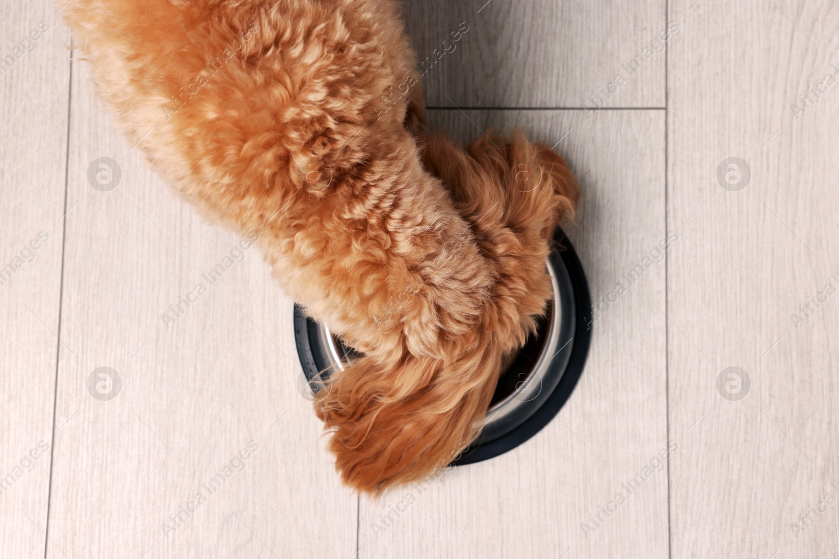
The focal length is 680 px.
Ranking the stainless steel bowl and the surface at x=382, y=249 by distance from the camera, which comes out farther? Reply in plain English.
The farther one is the stainless steel bowl.
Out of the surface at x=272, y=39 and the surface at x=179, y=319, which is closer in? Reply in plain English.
Going with the surface at x=272, y=39.
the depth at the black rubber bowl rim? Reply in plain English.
Close to 50.1 centimeters.
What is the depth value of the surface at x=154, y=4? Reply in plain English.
32.7 centimeters.
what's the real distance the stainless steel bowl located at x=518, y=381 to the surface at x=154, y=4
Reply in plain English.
32.6 centimeters or so.
